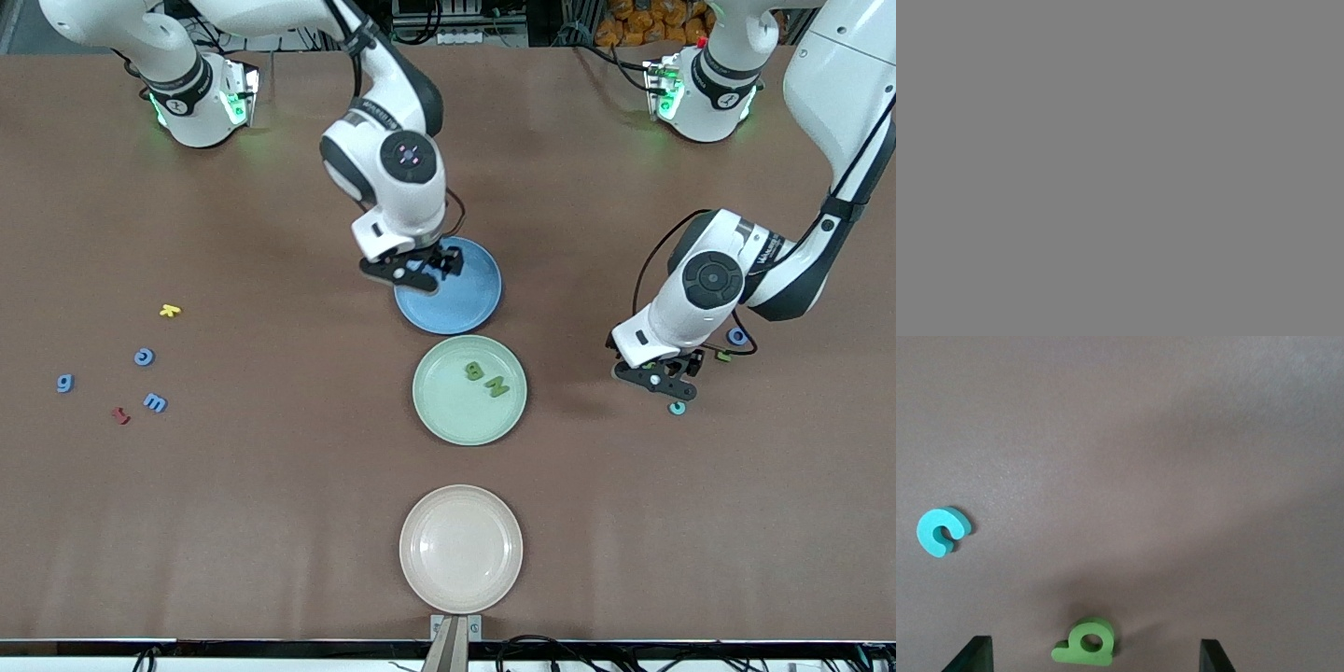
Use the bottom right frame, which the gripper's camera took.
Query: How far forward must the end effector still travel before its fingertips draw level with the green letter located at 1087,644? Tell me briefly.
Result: Still 2.5 centimetres.
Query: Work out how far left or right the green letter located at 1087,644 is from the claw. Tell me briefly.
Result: Best guess: 0.7 centimetres left.
